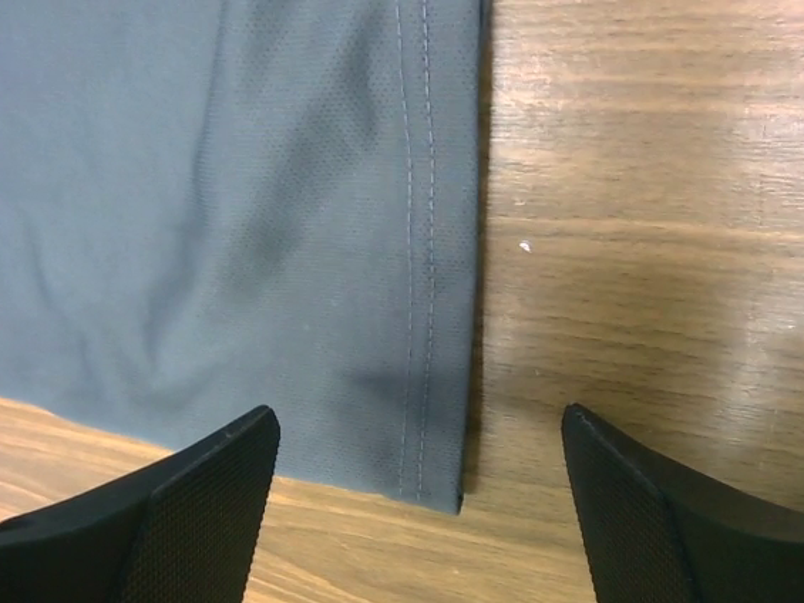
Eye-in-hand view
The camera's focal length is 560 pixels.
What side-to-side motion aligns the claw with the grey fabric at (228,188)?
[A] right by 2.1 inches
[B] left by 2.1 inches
B
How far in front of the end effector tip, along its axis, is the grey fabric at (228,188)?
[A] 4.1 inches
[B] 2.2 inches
B
